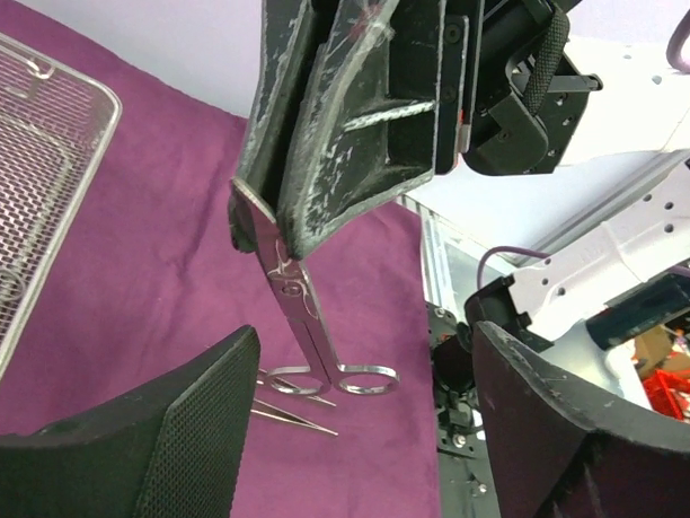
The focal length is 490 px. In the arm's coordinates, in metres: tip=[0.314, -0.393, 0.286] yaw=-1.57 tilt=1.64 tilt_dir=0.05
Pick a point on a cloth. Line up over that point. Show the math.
Cloth: at (152, 288)
Going straight down, the gripper lands: below the image
Gap right in the image ≈ -0.050 m
Gap up in the image ≈ 0.192 m
Image right, in the arm's axes = (cos(yaw), sin(yaw)) = (cos(-1.57), sin(-1.57)) = (0.001, -1.000)
Image up, in the arm's axes = (-sin(yaw), cos(yaw)) = (1.000, 0.001)
Move = gap right * image right + gap up * image up = -0.050 * (0.001, -1.000) + 0.192 * (1.000, 0.001) = (0.192, 0.050) m
New position = tip + move = (0.314, -0.393) + (0.192, 0.050) = (0.506, -0.343) m
Length of the move = sqrt(0.192^2 + 0.050^2) = 0.198 m
Lined up to begin with (within 0.02 m)? 0.198 >= 0.02, so no
